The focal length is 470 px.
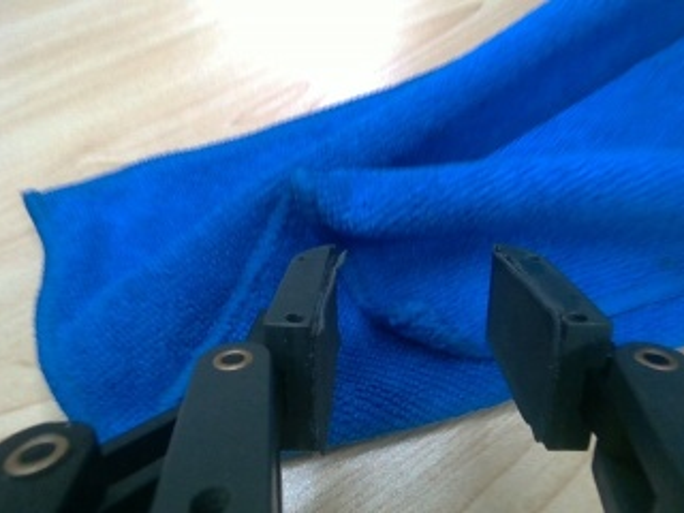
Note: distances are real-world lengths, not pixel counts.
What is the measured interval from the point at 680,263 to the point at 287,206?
4.77 inches

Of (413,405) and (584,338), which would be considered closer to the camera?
(584,338)

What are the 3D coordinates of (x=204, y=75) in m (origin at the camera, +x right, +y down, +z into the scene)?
(-0.057, -0.075, 0.195)

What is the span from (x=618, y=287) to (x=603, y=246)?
0.012 meters

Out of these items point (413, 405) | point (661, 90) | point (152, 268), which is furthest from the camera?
point (661, 90)

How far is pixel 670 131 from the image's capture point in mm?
165

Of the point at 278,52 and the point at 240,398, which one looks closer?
the point at 240,398

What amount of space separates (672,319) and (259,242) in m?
0.119

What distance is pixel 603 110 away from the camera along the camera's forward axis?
17.1 cm

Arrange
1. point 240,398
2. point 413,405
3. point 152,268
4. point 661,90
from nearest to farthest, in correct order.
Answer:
1. point 240,398
2. point 413,405
3. point 152,268
4. point 661,90

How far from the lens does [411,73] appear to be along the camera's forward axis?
0.629 feet

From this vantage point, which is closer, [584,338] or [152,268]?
[584,338]

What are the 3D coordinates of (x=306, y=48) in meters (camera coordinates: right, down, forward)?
(-0.015, -0.091, 0.203)

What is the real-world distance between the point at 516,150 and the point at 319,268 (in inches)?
4.26

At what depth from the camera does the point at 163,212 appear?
0.155 m

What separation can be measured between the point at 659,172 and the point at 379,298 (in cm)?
9.1

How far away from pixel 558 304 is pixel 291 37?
18.0cm

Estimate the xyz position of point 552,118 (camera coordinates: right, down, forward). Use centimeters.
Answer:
(8.0, -5.2, 17.1)

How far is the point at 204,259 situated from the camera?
141 mm

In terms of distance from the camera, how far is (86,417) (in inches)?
4.41

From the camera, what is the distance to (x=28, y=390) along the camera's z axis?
0.427ft

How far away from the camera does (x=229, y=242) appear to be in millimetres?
144

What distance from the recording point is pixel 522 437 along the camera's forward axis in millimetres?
117
